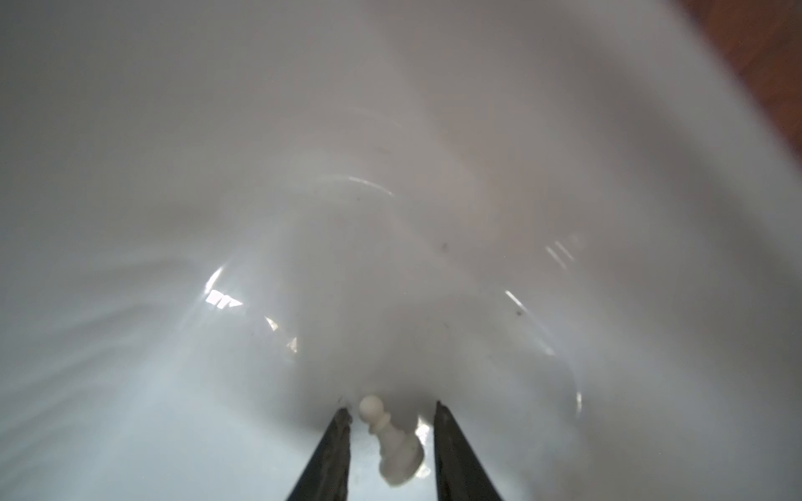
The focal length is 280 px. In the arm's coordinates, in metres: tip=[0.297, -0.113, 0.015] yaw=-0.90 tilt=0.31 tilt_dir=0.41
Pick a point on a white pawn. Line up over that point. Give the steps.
White pawn: pixel (402, 449)
Going straight down, the gripper lands at: (391, 424)
Gap right in the image ≈ 0.002 m
Gap up in the image ≈ -0.002 m
Image right, in the arm's axes = (cos(yaw), sin(yaw)) = (cos(-0.90), sin(-0.90)) = (0.622, -0.783)
Image up, in the arm's axes = (-sin(yaw), cos(yaw)) = (0.783, 0.622)
Move = gap right × image right + gap up × image up = 0.002 × (0.622, -0.783) + (-0.002) × (0.783, 0.622) = (0.000, -0.003) m
New position = tip + move = (0.297, -0.113) + (0.000, -0.003) = (0.297, -0.116) m
Length of the move = √(0.000² + (-0.003)²) = 0.003 m
Lined up before moving (within 0.02 m)? 0.003 < 0.02, so yes
